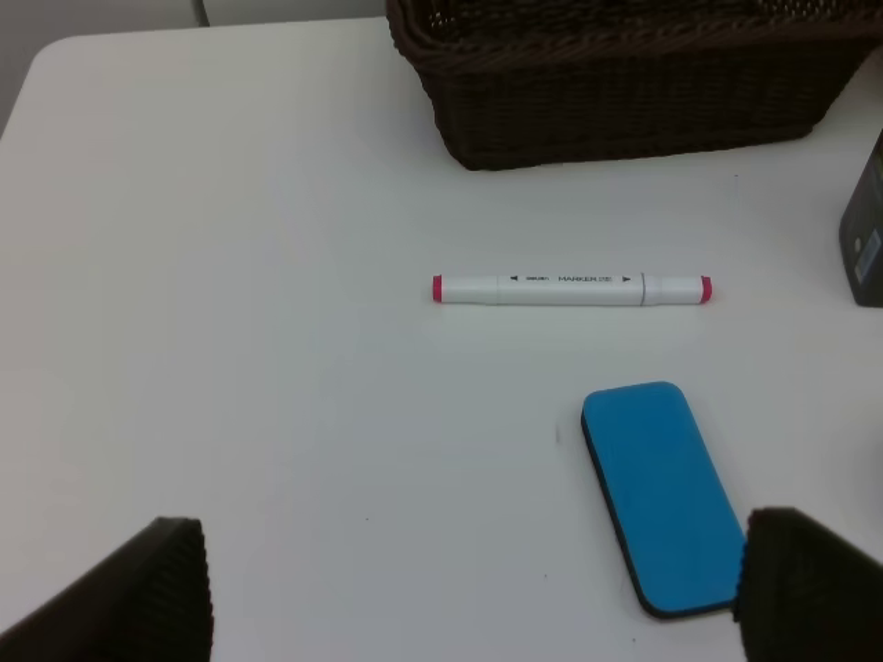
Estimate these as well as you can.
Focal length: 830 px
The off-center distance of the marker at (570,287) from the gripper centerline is 0.064 m to the right.
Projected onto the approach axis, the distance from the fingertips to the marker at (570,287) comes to 0.321 m.
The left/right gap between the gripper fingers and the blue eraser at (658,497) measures 0.090 m to the right.
